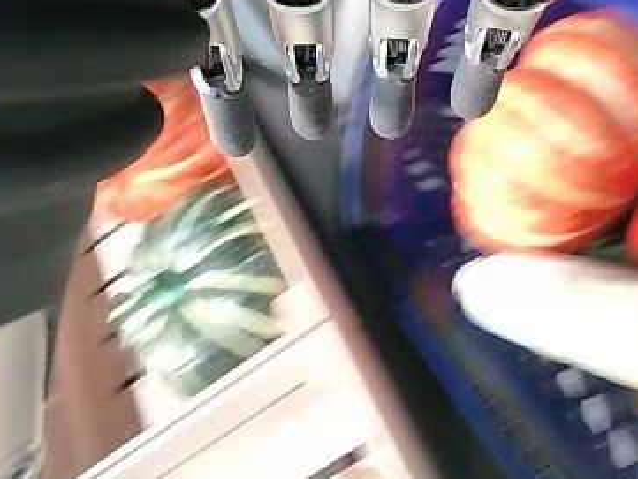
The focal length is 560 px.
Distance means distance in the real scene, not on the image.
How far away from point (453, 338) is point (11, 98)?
0.47 meters

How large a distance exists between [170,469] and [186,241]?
23.1 centimetres

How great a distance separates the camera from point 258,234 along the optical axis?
54.6 centimetres

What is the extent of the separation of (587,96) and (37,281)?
430mm

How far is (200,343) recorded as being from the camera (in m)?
0.55

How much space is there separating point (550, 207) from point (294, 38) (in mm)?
339

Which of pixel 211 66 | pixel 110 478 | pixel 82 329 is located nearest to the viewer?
pixel 211 66

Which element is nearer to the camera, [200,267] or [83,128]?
[83,128]

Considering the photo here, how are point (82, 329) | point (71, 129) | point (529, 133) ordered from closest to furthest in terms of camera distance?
point (71, 129) → point (529, 133) → point (82, 329)

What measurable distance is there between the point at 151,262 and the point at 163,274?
0.03m

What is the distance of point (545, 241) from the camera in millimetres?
440

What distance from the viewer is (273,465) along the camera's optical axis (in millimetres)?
615

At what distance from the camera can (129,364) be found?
0.76m

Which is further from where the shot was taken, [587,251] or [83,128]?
[587,251]

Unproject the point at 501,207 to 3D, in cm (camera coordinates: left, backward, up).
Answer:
(-14.6, -44.0, 2.5)

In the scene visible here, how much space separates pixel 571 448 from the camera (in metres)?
0.42

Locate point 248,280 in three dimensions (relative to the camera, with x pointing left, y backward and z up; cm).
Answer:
(6.6, -53.2, -3.9)

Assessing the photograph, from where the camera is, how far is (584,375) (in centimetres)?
48.5

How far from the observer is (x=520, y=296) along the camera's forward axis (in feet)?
1.41

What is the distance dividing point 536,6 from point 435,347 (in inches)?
15.07

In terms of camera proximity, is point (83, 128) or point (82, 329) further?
point (82, 329)

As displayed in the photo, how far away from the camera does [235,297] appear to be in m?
0.53

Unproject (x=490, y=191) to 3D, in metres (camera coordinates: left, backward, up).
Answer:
(-0.137, -0.441, 0.038)
